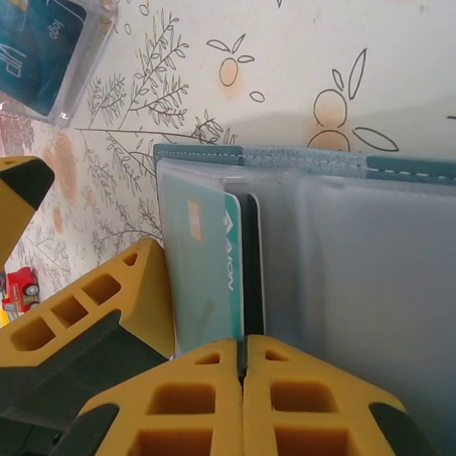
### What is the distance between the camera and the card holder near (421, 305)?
0.075 m

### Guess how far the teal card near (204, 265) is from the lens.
0.111 m

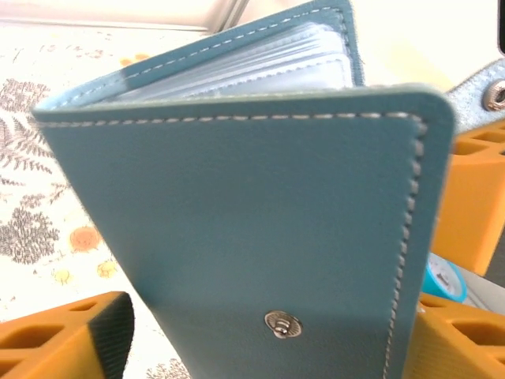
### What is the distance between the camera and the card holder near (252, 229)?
0.059 m

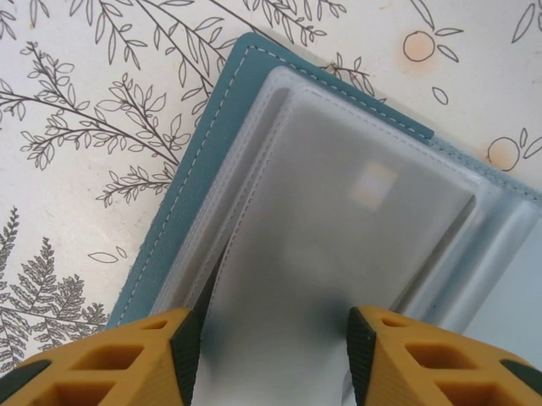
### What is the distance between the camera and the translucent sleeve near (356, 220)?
0.086 m

